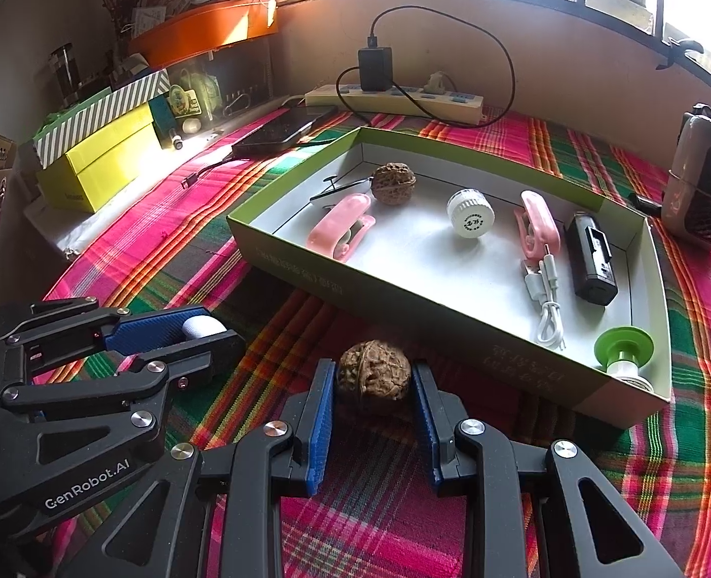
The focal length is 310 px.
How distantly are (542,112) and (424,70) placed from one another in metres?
0.202

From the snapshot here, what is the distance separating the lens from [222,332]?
130 mm

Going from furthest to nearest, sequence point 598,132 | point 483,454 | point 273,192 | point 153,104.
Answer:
point 153,104, point 598,132, point 273,192, point 483,454

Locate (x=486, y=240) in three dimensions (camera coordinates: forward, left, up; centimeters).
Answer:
(18.6, -8.3, 3.1)

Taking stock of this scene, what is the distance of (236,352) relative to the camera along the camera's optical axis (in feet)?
0.439

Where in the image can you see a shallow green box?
(290,249)

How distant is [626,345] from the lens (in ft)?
0.331

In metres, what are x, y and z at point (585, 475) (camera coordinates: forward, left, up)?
(0.050, -0.055, -0.046)

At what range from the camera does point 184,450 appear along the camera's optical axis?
0.066 m

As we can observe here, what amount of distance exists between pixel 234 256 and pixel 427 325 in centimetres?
13.8

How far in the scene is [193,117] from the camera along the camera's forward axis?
0.430m

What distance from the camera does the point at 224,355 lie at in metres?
0.128

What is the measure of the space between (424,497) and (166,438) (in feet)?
0.395

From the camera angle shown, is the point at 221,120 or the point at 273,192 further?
the point at 221,120

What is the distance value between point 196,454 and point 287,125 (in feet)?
1.189

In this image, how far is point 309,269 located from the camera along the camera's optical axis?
0.495ft

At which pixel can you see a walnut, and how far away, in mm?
(374, 368), 106 mm

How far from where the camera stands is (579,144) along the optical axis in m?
0.313

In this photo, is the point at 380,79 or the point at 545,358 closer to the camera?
the point at 545,358
